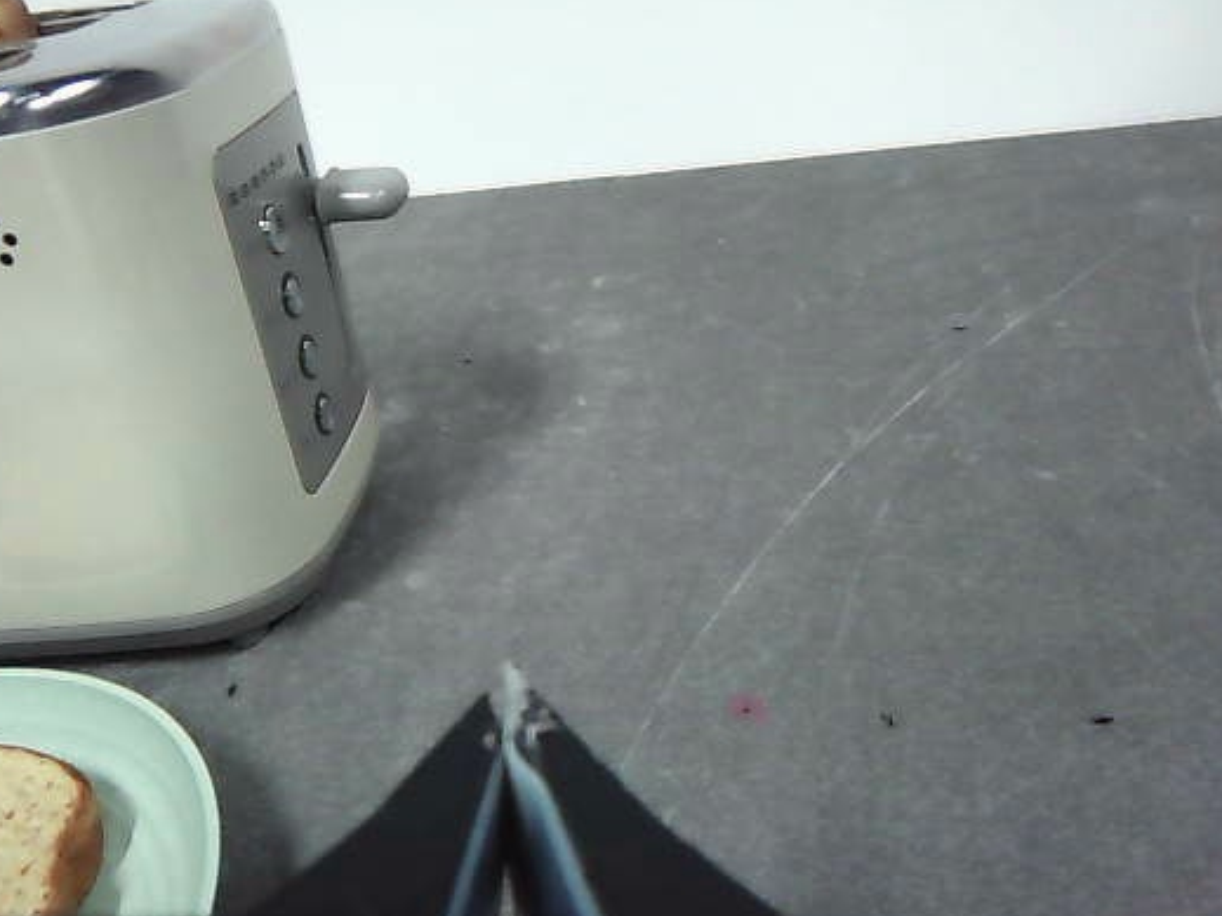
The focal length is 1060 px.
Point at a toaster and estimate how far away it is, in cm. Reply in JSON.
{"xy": [55, 399], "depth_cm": 29.5}
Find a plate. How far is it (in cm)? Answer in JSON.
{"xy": [140, 759], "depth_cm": 29.9}
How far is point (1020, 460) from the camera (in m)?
0.382
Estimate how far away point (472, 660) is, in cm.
33.4
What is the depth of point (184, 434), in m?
0.306
